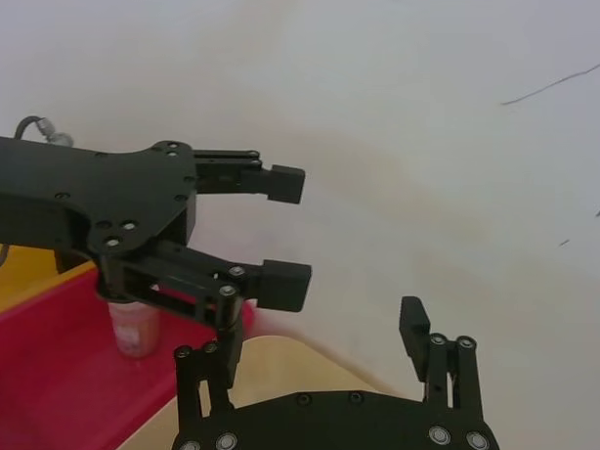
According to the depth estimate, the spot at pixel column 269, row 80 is 310 mm from the camera.
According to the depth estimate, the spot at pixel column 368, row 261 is 325 mm from the camera.
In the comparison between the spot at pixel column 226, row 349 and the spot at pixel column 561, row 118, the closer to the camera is the spot at pixel column 226, row 349.
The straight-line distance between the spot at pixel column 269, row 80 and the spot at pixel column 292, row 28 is 45 mm.
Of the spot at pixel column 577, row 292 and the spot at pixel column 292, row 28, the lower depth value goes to the spot at pixel column 577, row 292.
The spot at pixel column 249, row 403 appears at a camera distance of 399 mm.
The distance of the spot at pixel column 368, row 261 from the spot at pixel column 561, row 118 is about 172 mm.
